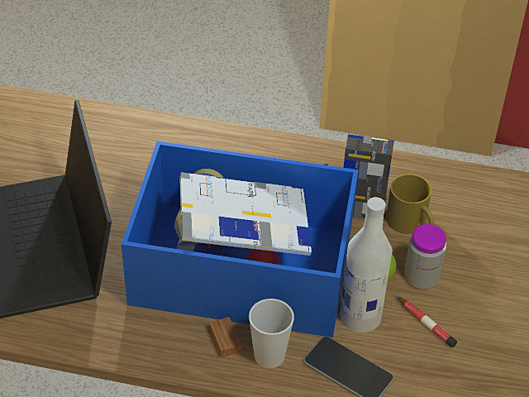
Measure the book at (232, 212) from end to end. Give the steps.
Actual size ≈ 23.1 cm
Edge pixels: (181, 206), (306, 221)
Size in pixels = sqrt((306 - 181)^2 + (221 - 206)^2) = 126 px
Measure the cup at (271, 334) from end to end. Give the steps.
Actual size ≈ 12.5 cm
Edge pixels: (271, 298), (271, 367)
Size in pixels = 367 - 298 = 69 px
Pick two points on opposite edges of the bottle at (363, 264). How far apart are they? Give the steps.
Actual size ≈ 7.2 cm
Edge pixels: (346, 262), (388, 267)
Size in pixels = sqrt((388 - 346)^2 + (267 - 262)^2) = 42 px
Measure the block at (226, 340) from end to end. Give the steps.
Actual size ≈ 6.8 cm
Edge pixels: (218, 320), (232, 354)
Size in pixels = sqrt((232 - 218)^2 + (354 - 320)^2) = 37 px
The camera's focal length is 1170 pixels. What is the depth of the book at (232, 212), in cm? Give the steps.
Distance from the camera = focal length * actual size / size in pixels = 1170 * 23.1 / 126 = 214.5 cm
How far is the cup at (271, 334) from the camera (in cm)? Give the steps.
Distance from the camera = focal length * actual size / size in pixels = 1170 * 12.5 / 69 = 212.0 cm
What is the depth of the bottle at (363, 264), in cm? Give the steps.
Distance from the camera = focal length * actual size / size in pixels = 1170 * 7.2 / 42 = 200.6 cm
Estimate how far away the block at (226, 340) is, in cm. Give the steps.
Distance from the camera = focal length * actual size / size in pixels = 1170 * 6.8 / 37 = 215.0 cm
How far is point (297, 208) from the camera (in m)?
2.13
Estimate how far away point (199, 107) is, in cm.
386.9
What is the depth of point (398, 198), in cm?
230.6
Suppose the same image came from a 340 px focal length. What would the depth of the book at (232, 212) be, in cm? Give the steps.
Distance from the camera = focal length * actual size / size in pixels = 340 * 23.1 / 126 = 62.3 cm
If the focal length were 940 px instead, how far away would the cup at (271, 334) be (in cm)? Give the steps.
Distance from the camera = focal length * actual size / size in pixels = 940 * 12.5 / 69 = 170.3 cm
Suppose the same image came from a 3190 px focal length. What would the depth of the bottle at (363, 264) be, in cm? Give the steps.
Distance from the camera = focal length * actual size / size in pixels = 3190 * 7.2 / 42 = 546.9 cm
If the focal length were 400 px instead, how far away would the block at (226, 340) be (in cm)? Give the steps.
Distance from the camera = focal length * actual size / size in pixels = 400 * 6.8 / 37 = 73.5 cm
